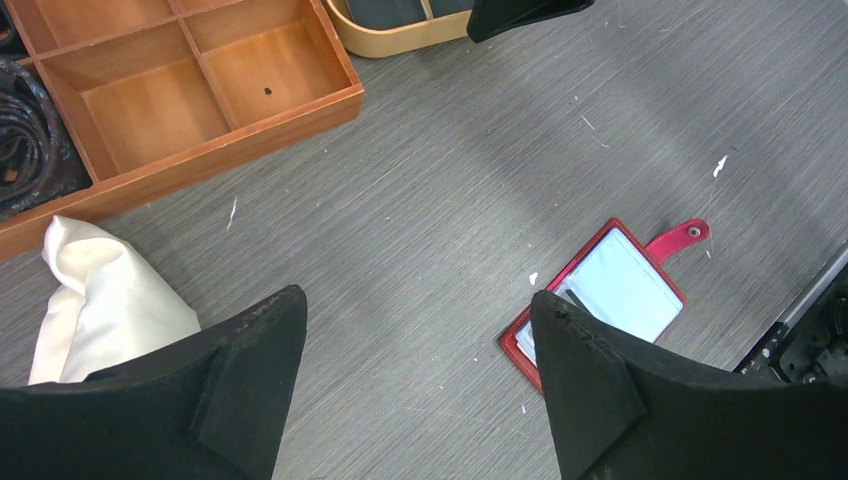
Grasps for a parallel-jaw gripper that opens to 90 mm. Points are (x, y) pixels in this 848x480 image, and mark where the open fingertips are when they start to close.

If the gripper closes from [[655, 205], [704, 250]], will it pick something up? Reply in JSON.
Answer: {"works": true}

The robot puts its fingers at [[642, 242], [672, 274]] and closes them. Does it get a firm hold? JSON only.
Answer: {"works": false, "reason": "misses"}

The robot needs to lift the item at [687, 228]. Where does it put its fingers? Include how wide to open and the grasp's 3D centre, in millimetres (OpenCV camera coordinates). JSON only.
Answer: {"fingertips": [[659, 222], [688, 255]], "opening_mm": 41, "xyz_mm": [226, -4, 388]}

